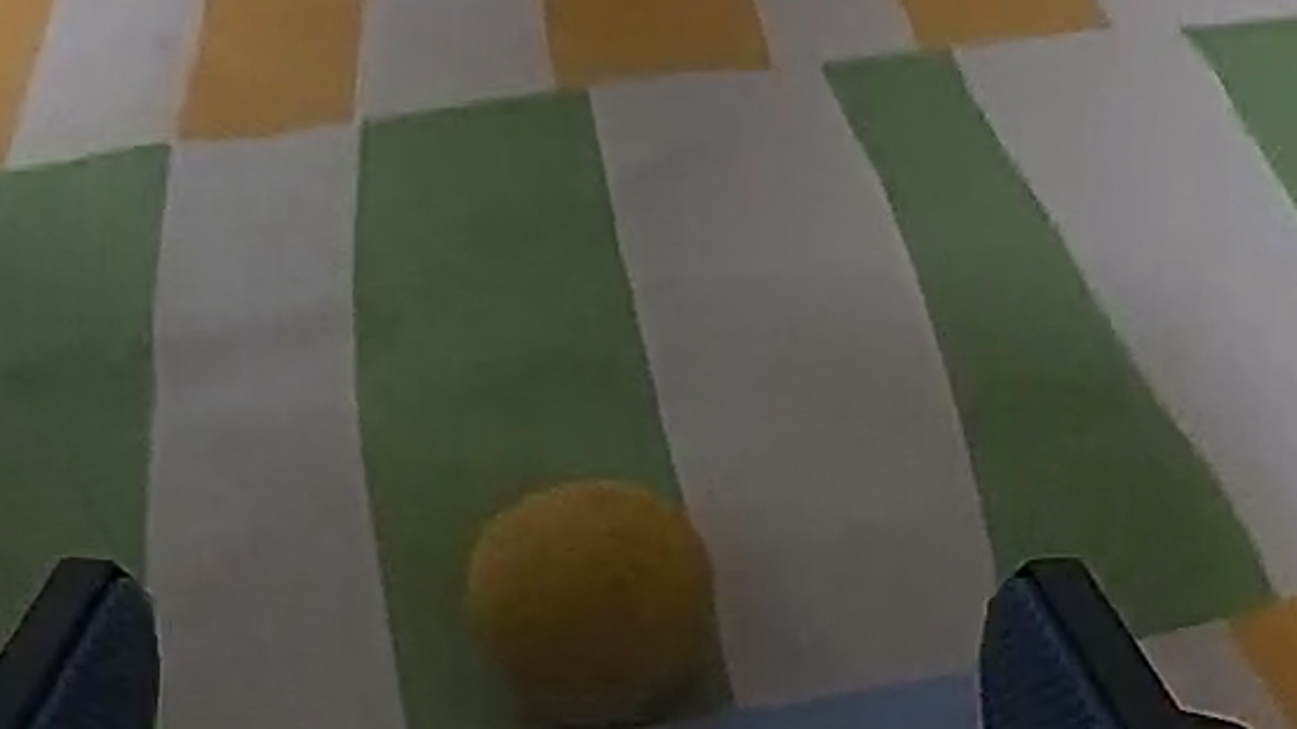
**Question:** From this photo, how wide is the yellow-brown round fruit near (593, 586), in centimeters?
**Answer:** Around 2.7 cm across.

